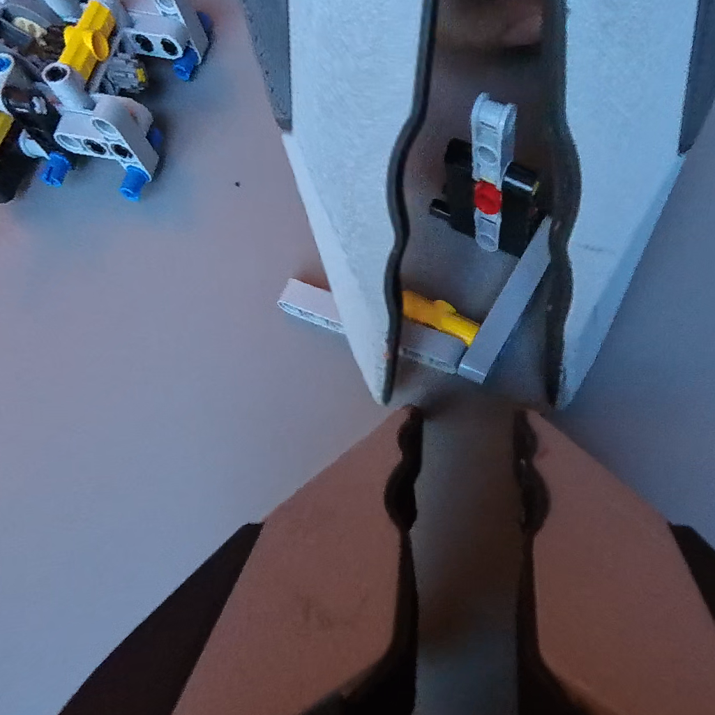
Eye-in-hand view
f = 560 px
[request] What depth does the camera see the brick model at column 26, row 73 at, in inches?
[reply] 8.0 inches
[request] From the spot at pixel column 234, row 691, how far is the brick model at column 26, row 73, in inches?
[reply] 7.7 inches
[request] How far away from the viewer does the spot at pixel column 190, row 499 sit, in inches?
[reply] 6.3 inches
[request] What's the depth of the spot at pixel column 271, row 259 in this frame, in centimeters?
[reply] 18.7 centimeters
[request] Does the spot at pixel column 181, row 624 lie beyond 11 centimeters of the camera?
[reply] Nope
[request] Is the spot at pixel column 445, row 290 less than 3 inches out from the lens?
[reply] Nope
